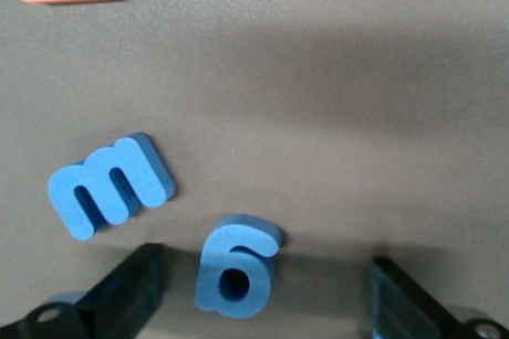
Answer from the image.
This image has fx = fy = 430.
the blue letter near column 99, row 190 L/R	left
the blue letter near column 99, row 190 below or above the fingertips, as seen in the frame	above
